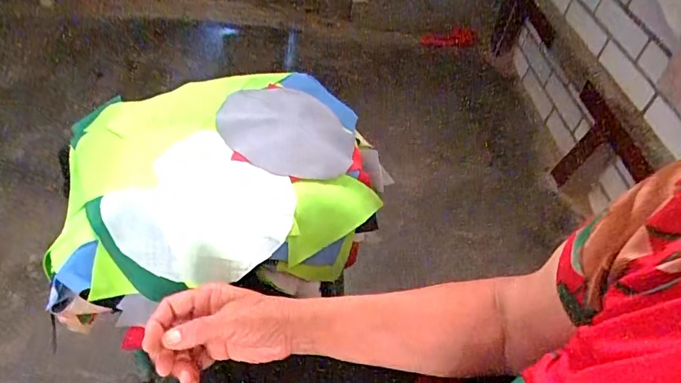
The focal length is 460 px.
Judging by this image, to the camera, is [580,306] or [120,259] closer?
[580,306]

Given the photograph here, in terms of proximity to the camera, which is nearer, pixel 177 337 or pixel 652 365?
pixel 652 365

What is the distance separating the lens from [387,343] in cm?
42.6

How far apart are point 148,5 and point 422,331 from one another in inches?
29.79

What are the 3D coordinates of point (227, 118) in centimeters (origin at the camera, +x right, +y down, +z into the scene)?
(-15.1, -9.8, 62.2)

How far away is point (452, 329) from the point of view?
0.421m

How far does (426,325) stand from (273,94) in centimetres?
40.6

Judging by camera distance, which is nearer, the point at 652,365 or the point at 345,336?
the point at 652,365

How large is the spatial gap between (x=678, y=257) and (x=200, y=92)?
58.5 centimetres

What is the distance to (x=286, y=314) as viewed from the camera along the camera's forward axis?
41.0 centimetres

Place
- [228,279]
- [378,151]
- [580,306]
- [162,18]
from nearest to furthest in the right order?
[580,306] < [228,279] < [378,151] < [162,18]

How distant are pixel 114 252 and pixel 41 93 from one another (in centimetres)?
101.1

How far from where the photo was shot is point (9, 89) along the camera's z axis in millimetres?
1236

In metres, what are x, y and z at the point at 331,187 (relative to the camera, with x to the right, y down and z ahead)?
(-0.011, -0.005, 0.578)

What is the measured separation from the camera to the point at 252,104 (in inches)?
24.94

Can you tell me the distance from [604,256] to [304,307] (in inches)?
9.69

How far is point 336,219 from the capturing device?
570 millimetres

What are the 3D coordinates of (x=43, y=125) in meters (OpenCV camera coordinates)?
(-0.821, -0.181, 1.283)

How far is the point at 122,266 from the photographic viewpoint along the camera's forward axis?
1.564 feet

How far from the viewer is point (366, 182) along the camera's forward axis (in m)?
0.654

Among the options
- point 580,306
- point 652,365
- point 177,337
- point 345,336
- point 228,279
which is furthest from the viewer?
point 228,279

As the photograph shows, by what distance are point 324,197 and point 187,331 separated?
23.6cm

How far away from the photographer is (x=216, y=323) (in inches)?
15.22
